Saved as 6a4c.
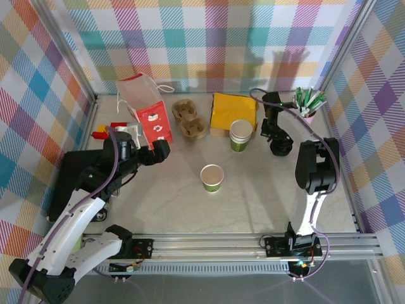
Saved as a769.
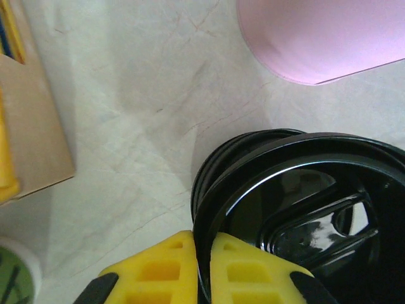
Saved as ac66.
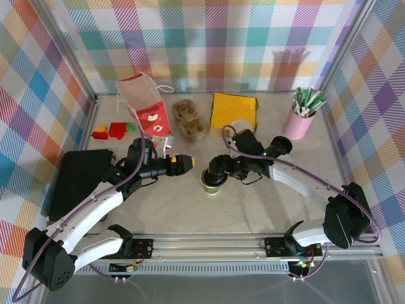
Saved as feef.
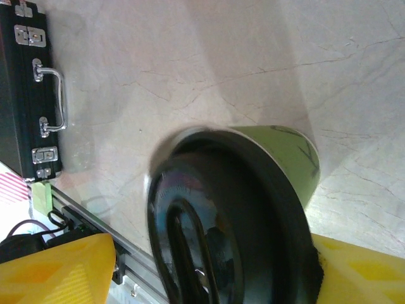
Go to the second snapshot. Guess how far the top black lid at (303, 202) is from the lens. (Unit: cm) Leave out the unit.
10.4
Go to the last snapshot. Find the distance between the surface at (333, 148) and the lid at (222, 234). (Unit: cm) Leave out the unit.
14.0
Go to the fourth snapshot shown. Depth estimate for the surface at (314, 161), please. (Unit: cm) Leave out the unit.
18.3
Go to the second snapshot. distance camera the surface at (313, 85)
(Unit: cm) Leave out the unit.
17.2
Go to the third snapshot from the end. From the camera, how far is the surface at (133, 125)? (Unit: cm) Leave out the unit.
16.5
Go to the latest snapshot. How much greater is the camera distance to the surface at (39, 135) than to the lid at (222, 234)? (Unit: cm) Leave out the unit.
35.0
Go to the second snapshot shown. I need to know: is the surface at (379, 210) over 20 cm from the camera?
no
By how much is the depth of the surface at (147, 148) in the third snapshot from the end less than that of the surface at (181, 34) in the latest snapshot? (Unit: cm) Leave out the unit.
7.9
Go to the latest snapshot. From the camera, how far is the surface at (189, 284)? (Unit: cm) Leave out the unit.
9.7
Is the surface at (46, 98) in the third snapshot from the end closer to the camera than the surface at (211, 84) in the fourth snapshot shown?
yes
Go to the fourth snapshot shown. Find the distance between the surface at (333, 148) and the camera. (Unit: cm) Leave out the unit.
18.0
